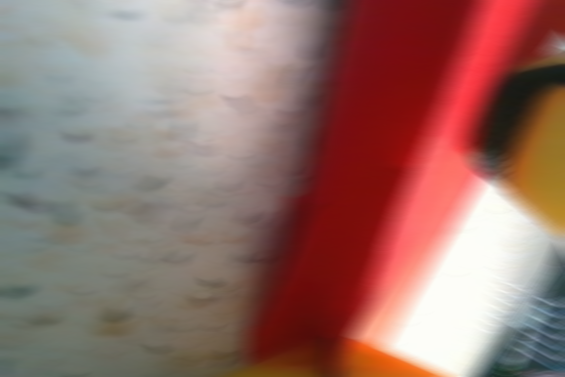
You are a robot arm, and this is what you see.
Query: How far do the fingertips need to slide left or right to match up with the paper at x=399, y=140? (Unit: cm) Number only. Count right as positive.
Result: 1.0
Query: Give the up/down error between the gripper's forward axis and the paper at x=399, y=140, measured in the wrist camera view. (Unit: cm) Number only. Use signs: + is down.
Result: -5.4
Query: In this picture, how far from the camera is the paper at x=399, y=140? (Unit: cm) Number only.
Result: 6.3
